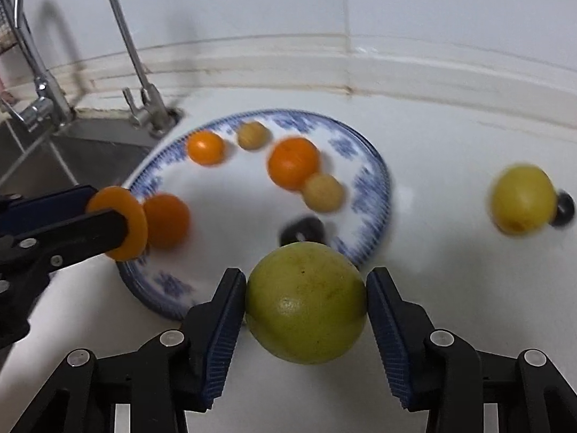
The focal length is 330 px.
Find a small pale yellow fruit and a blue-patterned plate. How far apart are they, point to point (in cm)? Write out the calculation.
Small pale yellow fruit: pixel (323, 194), depth ≈ 22.3 cm
Blue-patterned plate: pixel (240, 213), depth ≈ 24.4 cm
Offset in the image plane ≈ 6.3 cm
Depth offset = 24.4 - 22.3 = 2.1 cm
Total distance = sqrt(offset in the image plane^2 + depth offset^2) = sqrt(6.3^2 + 2.1^2) = 6.6 cm
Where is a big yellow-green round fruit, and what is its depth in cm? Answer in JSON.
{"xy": [305, 307], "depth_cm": 10.3}
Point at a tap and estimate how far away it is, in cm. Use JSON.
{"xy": [151, 112], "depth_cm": 35.2}
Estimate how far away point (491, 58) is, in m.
0.279
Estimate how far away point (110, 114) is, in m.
0.439
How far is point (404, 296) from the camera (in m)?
0.184
